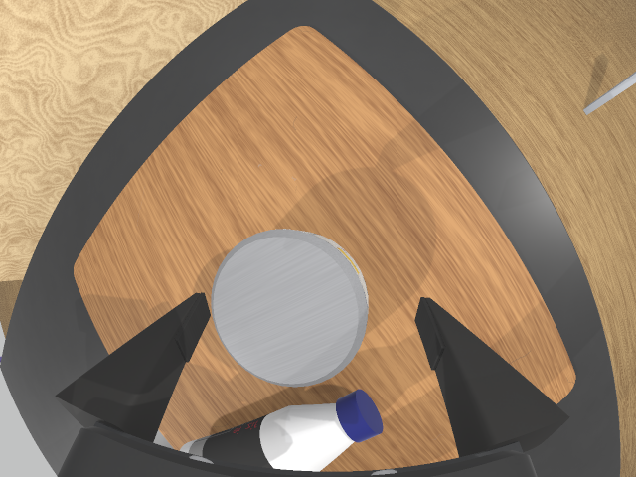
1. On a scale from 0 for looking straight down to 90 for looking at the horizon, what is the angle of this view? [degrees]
11°
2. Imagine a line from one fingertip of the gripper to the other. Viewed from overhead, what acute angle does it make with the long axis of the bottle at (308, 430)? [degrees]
35°
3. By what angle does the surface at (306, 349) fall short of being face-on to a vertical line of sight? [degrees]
0°
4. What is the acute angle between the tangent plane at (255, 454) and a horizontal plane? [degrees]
30°
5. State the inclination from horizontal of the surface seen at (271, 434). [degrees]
51°
